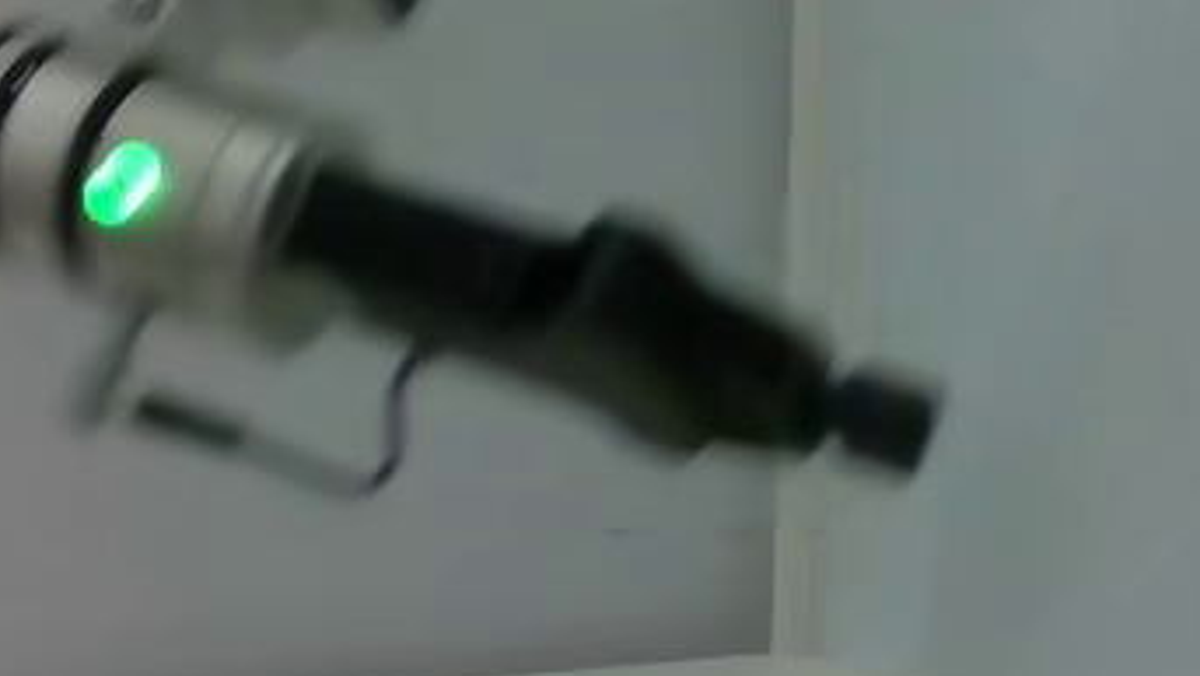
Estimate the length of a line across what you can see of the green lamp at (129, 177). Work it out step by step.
Real span ≈ 2.0 cm
Edges: (89, 218), (156, 152)
Span in pixels = √((156 - 89)² + (218 - 152)²) = 94 px
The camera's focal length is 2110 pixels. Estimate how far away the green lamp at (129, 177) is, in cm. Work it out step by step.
Distance = focal length × real span / span in pixels = 2110 × 2.0 / 94 = 44.9 cm
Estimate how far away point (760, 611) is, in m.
0.963
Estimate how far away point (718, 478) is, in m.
0.942
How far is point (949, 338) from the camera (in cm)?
84.5
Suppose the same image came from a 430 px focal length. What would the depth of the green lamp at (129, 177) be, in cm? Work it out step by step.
Distance = focal length × real span / span in pixels = 430 × 2.0 / 94 = 9.1 cm
